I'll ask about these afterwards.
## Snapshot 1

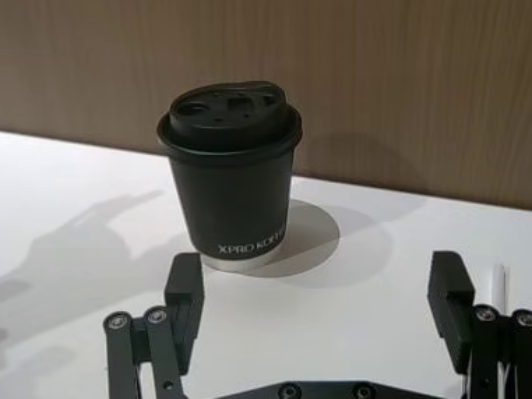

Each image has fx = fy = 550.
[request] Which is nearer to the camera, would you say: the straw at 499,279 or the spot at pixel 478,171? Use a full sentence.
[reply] Looking at the straw at 499,279 and the spot at pixel 478,171, the camera sits closer to the straw at 499,279.
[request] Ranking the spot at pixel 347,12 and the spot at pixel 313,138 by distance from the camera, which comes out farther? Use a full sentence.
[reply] Given the spot at pixel 347,12 and the spot at pixel 313,138, the farther one from the lens is the spot at pixel 313,138.
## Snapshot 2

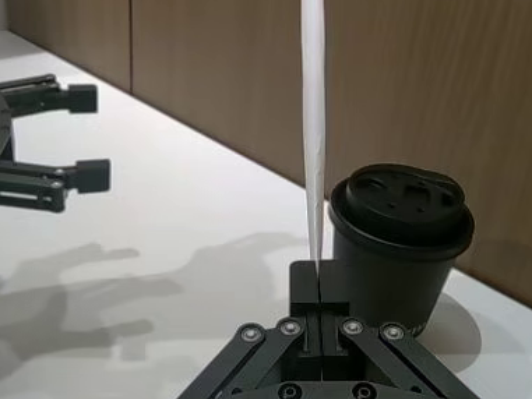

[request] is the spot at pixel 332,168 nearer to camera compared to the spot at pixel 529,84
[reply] no
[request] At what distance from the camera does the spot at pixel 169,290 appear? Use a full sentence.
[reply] Relative to the camera, the spot at pixel 169,290 sits at a depth of 40.1 centimetres.
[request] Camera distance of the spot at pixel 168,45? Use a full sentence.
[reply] In camera coordinates, the spot at pixel 168,45 has a depth of 61.0 centimetres.
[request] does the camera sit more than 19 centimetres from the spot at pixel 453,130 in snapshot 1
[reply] yes
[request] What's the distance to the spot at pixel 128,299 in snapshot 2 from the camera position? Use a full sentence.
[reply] In camera coordinates, the spot at pixel 128,299 in snapshot 2 has a depth of 38.9 centimetres.
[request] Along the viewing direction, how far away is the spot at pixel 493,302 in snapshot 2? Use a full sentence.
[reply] The spot at pixel 493,302 in snapshot 2 lies at roughly 41.8 centimetres from the camera.
